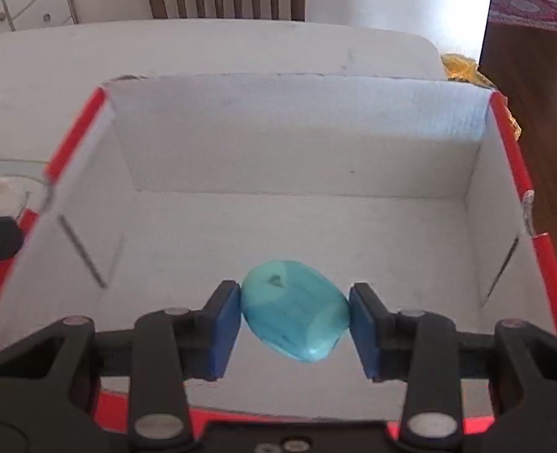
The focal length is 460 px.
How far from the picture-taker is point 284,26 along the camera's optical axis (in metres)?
0.568

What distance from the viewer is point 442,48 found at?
4.179 feet

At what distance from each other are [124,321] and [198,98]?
165 millimetres

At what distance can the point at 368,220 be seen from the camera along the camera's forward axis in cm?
35.2

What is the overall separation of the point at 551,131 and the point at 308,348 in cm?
180.9

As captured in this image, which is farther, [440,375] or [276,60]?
[276,60]

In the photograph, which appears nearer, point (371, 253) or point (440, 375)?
point (440, 375)

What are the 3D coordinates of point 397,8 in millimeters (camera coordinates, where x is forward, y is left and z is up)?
(1197, -343, 624)

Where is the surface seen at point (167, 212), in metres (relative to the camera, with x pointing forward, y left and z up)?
(0.372, 0.091, 0.010)

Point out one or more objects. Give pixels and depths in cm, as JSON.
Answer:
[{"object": "white counter", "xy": [214, 52], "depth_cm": 53.5}, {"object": "open cardboard box", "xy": [295, 114], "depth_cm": 31.6}]

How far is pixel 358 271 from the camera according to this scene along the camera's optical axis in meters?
0.325

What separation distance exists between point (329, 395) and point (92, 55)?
1.737ft

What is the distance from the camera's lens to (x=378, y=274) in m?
0.321

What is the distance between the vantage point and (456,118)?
296 millimetres

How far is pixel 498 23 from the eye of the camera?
2119 millimetres

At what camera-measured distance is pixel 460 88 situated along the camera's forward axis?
0.278 metres

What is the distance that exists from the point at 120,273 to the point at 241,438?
0.299 meters
